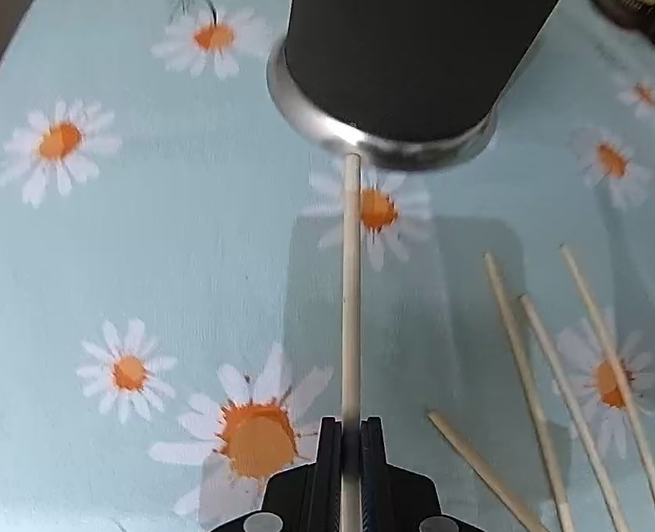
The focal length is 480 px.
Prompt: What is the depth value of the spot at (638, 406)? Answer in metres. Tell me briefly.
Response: 0.200 m.

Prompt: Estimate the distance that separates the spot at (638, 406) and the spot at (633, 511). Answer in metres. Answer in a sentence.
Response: That's roughly 0.054 m.

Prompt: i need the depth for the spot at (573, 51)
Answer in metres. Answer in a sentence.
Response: Its depth is about 0.309 m.

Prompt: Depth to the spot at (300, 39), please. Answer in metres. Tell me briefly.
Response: Estimated at 0.220 m.

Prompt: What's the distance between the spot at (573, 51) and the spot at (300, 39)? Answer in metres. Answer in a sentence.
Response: I'd say 0.223 m.

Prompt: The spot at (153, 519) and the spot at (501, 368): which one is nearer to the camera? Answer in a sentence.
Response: The spot at (153, 519) is closer to the camera.

